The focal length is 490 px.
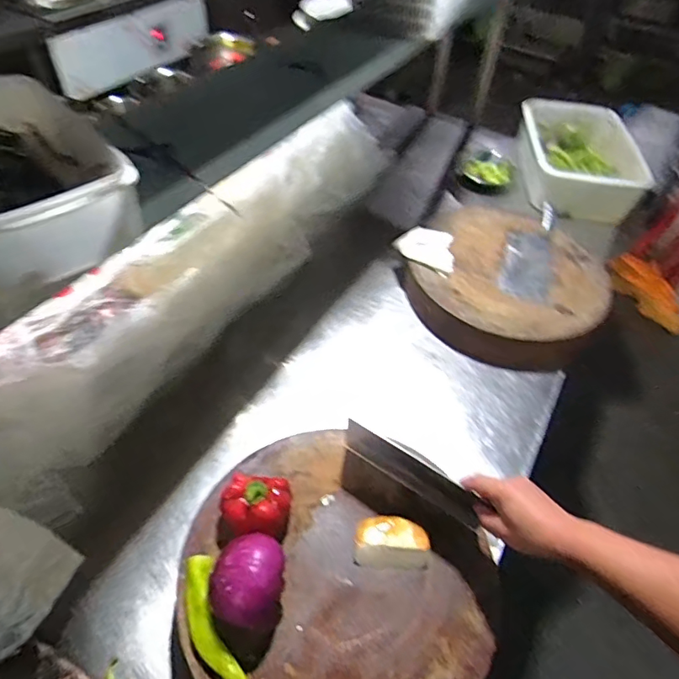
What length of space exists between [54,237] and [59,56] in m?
2.388

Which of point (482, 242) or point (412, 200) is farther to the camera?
point (412, 200)

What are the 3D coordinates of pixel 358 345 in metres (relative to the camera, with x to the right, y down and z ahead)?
(0.040, 0.012, 1.020)

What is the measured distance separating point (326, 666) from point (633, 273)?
2007 mm

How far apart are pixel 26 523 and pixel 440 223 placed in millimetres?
989

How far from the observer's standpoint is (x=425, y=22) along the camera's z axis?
88.9cm

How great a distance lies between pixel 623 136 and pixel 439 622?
126.7 cm

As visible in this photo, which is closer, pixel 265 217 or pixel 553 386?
pixel 553 386

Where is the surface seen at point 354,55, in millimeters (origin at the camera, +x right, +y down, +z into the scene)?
(34, -630, 1089)

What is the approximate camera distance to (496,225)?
117.3 cm

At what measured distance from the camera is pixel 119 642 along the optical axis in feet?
2.088

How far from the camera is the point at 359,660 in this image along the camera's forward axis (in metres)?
0.587

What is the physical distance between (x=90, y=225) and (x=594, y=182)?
3.917 ft

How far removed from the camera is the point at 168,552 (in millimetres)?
717

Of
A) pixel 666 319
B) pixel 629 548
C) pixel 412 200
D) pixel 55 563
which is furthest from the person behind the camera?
pixel 666 319

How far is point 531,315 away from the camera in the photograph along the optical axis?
3.285ft

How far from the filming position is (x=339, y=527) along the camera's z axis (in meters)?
0.682

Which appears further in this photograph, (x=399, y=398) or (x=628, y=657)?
(x=399, y=398)

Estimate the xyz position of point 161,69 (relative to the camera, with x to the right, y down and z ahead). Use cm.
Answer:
(-55.5, -84.4, 153.7)

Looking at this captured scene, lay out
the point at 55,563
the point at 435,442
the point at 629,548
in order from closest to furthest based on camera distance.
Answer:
the point at 629,548, the point at 55,563, the point at 435,442

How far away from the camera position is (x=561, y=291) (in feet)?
3.412

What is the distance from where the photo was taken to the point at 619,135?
4.224ft

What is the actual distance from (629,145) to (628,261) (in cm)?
87.7
